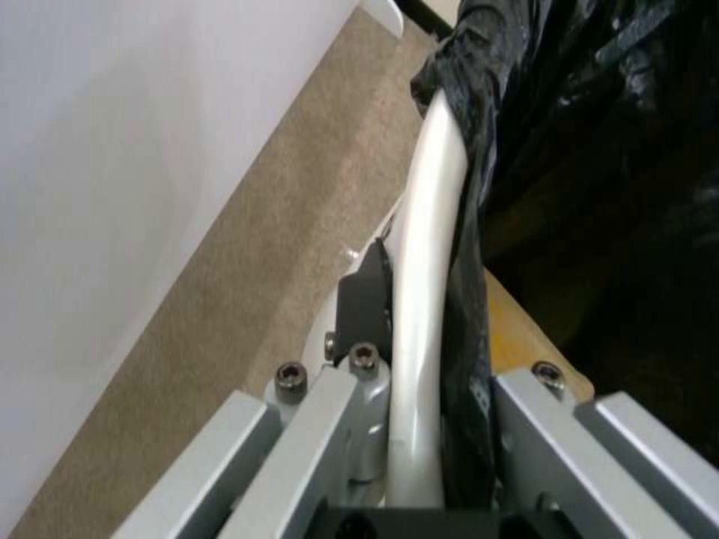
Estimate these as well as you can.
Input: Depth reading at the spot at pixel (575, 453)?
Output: 2.8 inches.
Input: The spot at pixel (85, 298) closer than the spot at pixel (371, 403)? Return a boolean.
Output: False
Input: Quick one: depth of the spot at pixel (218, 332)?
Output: 21.0 inches.
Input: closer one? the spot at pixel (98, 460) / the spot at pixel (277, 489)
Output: The spot at pixel (277, 489).
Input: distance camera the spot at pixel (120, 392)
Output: 17.9 inches.
